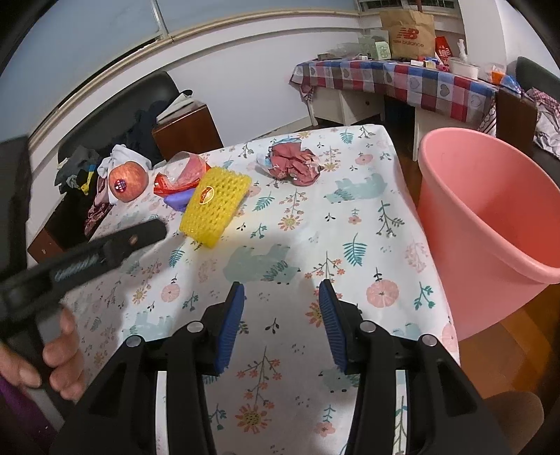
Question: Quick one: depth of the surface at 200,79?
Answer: approx. 100.8 centimeters

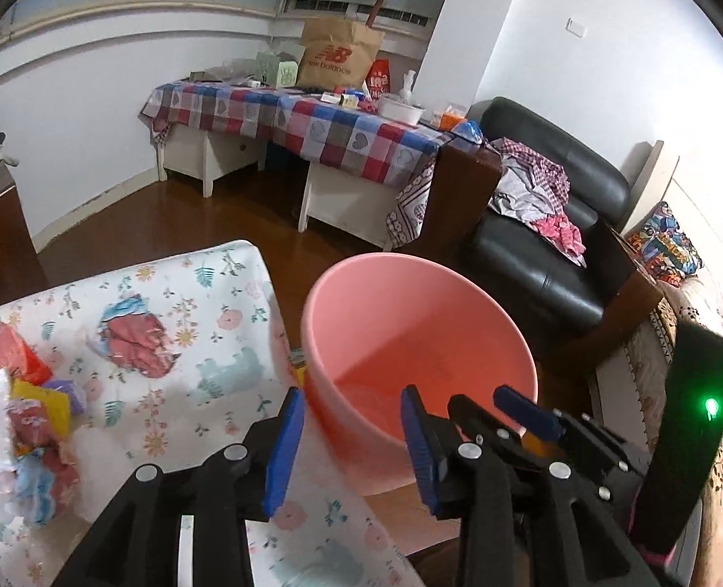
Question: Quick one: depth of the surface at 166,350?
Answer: approx. 19.0 centimeters

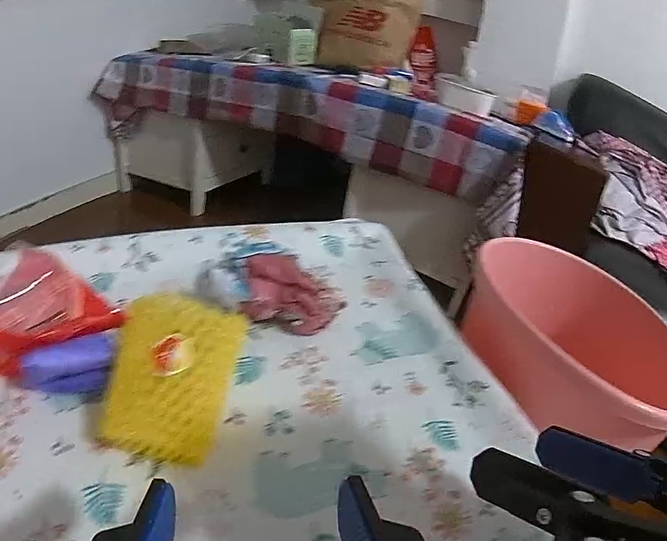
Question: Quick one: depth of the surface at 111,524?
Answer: approx. 15.1 centimeters

